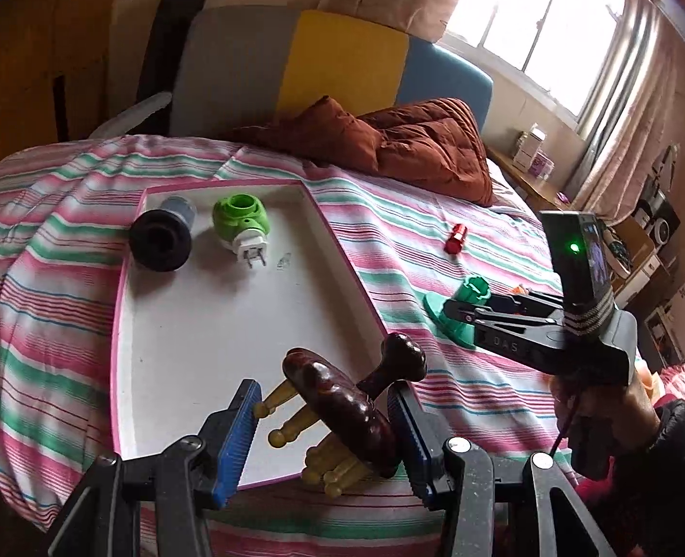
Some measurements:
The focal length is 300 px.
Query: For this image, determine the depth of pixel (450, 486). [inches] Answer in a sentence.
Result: In this image, the depth of pixel (450, 486) is roughly 2.3 inches.
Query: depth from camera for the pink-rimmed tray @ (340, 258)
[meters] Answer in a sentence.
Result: Along the camera's viewing axis, the pink-rimmed tray @ (340, 258) is 0.268 meters out.
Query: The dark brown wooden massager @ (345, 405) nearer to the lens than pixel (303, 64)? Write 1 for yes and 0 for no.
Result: 1
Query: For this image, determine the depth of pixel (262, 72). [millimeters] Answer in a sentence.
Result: The distance from the camera to pixel (262, 72) is 778 millimeters.
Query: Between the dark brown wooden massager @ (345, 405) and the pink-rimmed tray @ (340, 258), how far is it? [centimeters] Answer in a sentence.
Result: From the pink-rimmed tray @ (340, 258) to the dark brown wooden massager @ (345, 405) it is 19.0 centimeters.
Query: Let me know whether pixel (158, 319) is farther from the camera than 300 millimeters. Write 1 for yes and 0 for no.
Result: 0
